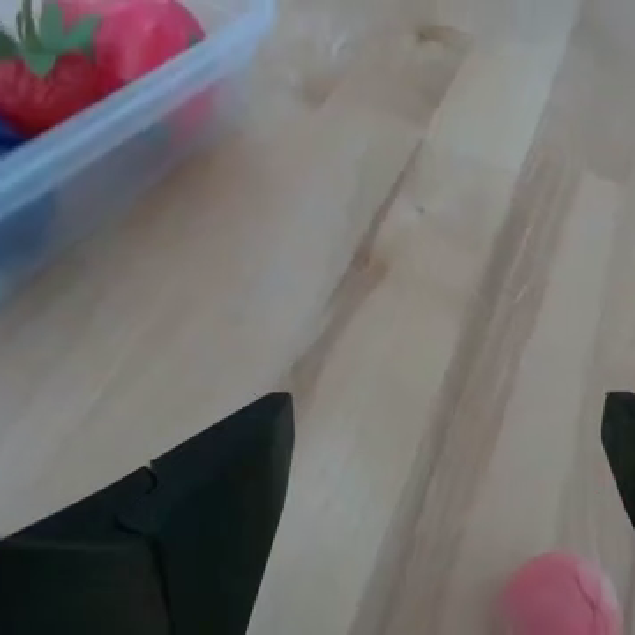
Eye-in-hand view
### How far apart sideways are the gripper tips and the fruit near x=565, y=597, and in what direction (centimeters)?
3.4 centimeters to the right, roughly.

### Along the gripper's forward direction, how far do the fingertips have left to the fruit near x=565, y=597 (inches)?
0.9 inches.

